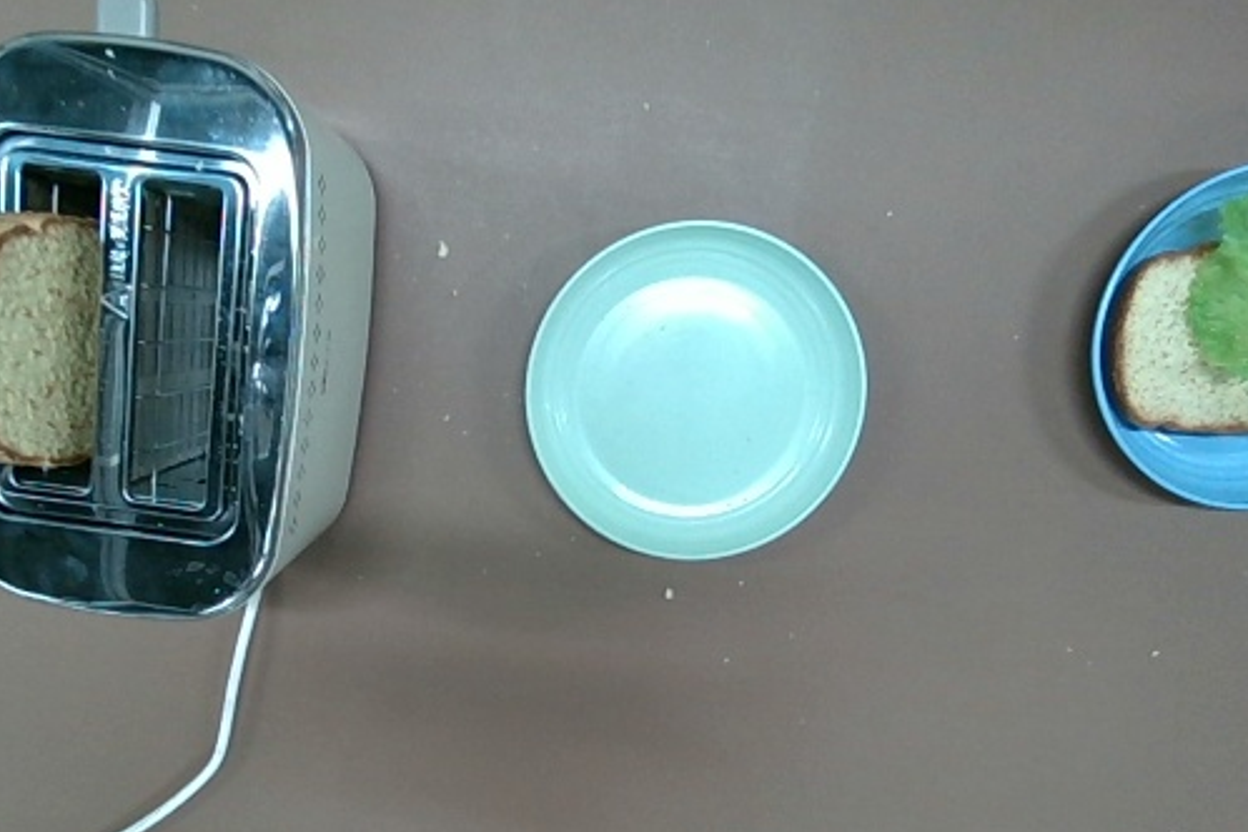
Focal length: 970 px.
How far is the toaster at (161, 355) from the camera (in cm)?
41.2
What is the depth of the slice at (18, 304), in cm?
39.1
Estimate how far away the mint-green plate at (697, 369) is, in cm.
56.8
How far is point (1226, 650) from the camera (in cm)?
61.1
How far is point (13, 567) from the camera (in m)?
0.437
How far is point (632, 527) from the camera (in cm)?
59.4
